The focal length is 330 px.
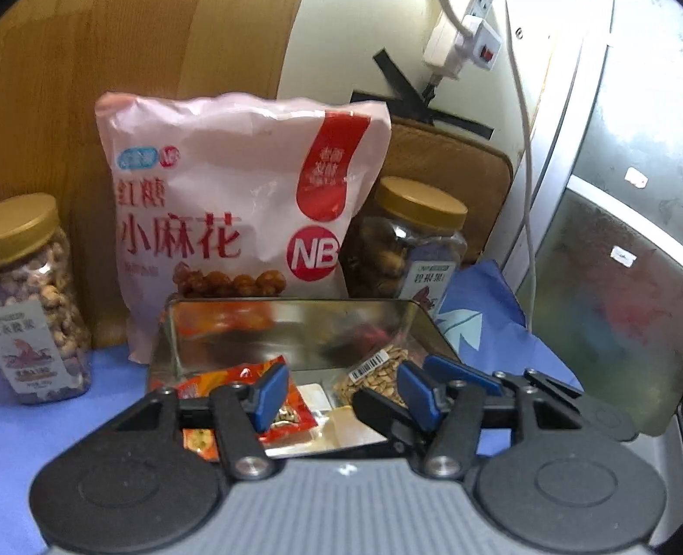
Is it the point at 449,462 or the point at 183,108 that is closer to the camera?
the point at 449,462

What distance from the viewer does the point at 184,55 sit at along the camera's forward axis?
0.625ft

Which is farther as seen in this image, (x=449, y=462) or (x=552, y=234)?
(x=552, y=234)

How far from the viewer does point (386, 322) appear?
0.923 feet

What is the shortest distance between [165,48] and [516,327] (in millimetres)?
523

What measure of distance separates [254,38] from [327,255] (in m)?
0.199

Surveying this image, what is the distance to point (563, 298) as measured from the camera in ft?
1.434

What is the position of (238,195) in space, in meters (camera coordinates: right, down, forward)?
(-0.073, -0.059, 0.218)

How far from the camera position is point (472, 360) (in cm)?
33.8

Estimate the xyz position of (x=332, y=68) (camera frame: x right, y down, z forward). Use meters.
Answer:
(-0.009, -0.199, 0.261)

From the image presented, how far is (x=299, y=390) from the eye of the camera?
23.3 cm

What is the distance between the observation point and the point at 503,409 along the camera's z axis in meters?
0.085

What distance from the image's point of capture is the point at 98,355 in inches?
9.62

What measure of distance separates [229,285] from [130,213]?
0.095 meters

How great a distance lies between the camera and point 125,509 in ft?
0.123

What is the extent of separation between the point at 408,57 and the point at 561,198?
32.8 centimetres

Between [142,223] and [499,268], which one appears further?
[499,268]
